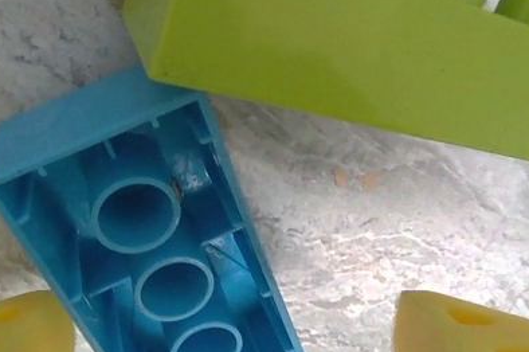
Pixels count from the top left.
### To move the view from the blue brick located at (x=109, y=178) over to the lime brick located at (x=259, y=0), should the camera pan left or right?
Right

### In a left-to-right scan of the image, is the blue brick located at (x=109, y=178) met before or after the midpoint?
Before

